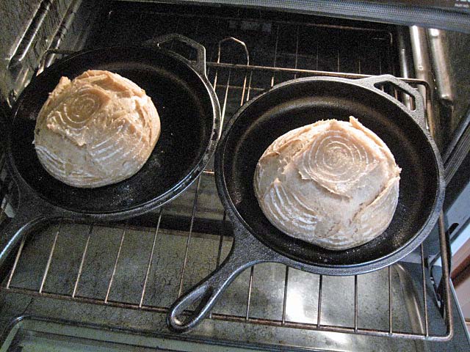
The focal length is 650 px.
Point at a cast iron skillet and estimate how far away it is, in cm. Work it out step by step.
Pixel: (297, 114)
Opposite edges: (167, 317), (423, 110)
Size in pixels = √((423 − 167)² + (317 − 110)²) = 329 px
Physical size ≈ 40.1 cm
Depth = focal length × physical size / size in pixels = 650 × 40.1 / 329 = 79.2 cm
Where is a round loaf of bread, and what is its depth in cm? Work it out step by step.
Pixel: (329, 184)
Opposite edges: (254, 177), (398, 190)
Size in pixels = √((398 − 254)² + (190 − 177)²) = 145 px
Physical size ≈ 16.5 cm
Depth = focal length × physical size / size in pixels = 650 × 16.5 / 145 = 74.0 cm
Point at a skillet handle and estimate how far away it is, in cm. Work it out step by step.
Pixel: (215, 284)
Opposite edges: (170, 328), (257, 240)
Size in pixels = √((257 − 170)² + (328 − 240)²) = 124 px
Physical size ≈ 13.1 cm
Depth = focal length × physical size / size in pixels = 650 × 13.1 / 124 = 68.7 cm
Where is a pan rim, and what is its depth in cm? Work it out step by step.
Pixel: (323, 266)
Opposite edges: (217, 147), (431, 226)
Size in pixels = √((431 − 217)² + (226 − 147)²) = 228 px
Physical size ≈ 25.3 cm
Depth = focal length × physical size / size in pixels = 650 × 25.3 / 228 = 72.1 cm
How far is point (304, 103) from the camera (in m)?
0.847
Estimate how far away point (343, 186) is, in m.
0.730
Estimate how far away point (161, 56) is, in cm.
87.5
